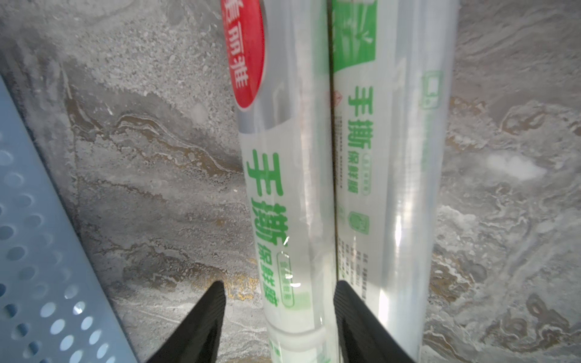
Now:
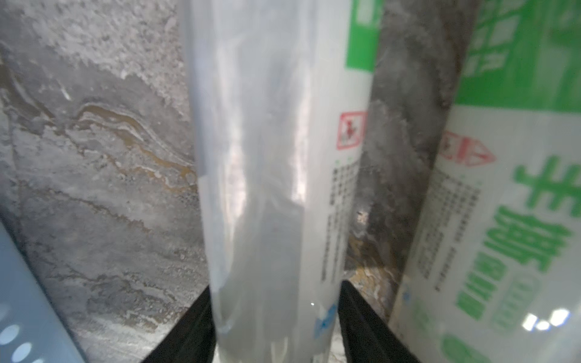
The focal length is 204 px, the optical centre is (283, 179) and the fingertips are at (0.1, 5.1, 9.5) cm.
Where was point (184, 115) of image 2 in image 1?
[183, 113]
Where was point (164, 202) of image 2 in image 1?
[175, 177]
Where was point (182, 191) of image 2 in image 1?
[187, 166]
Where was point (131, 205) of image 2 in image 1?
[153, 183]
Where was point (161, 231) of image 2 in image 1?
[174, 200]
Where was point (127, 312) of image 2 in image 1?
[153, 274]
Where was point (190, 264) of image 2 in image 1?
[197, 224]
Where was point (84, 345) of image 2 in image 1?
[121, 313]
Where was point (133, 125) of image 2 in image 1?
[152, 125]
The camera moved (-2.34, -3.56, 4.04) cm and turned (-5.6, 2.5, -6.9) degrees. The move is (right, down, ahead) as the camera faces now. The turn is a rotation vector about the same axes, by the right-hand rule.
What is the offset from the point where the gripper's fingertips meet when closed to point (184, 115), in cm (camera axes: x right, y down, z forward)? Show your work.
In image 1: (183, 113)
Lens distortion: small, but non-square pixels can throw off triangulation
Estimated depth ≈ 8.6 cm
Right of the camera ≈ -4.2 cm
Down from the camera ≈ -2.5 cm
Offset = (right, down, depth) - fingertips = (-4.2, -2.5, 8.6) - (0.1, 5.1, 9.5) = (-4.3, -7.6, -0.9) cm
Would closing now pinch that exact spot? no
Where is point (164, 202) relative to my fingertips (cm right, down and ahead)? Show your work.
In image 1: (175, 177)
Lens distortion: small
Without the rotation = (175, 177) rotated by (5.6, -2.5, 6.9) degrees = (165, 143)
Shift in y = 143 - 202 = -59 px
Pixels from centre = 143 - 179 = -36 px
Depth = (focal length · move down - pixels from centre · move ahead) / shift = (204 · (-3.56) - (-36) · 4.04) / (-59) = (-726.24 - (-145.44)) / (-59) = -580.8 / (-59) = 9.8 cm
Right of the camera = (x - centre x) · depth / focal length = (164 - 283) · 9.8 / 204 = -5.7 cm
Down from the camera = (y - centre y) · depth / focal length = (202 - 179) · 9.8 / 204 = 1.1 cm
Offset = (right, down, depth) - fingertips = (-5.7, 1.1, 9.8) - (0.1, 5.1, 9.5) = (-5.8, -4.0, 0.3) cm
Would closing now pinch that exact spot? no
